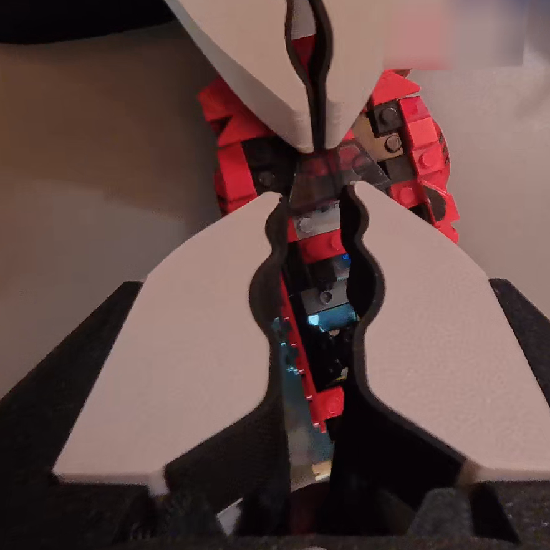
1. Depth estimate for the surface at (156, 285), please.
A. 9.7 centimeters
B. 6.0 centimeters
A
2. camera distance: the surface at (534, 491) less than the surface at (271, 61)?
A. Yes
B. No
A
3. distance camera the surface at (212, 58)
A. 42.6 centimeters
B. 11.7 centimeters
C. 22.3 centimeters
B
4. Looking at this photo, what's the depth of the surface at (339, 425)?
A. 10.9 centimeters
B. 15.9 centimeters
C. 23.2 centimeters
D. 7.4 centimeters
B
5. How far does the surface at (106, 55) lie from the point of view of this shot?
A. 17.5 centimeters
B. 37.3 centimeters
A
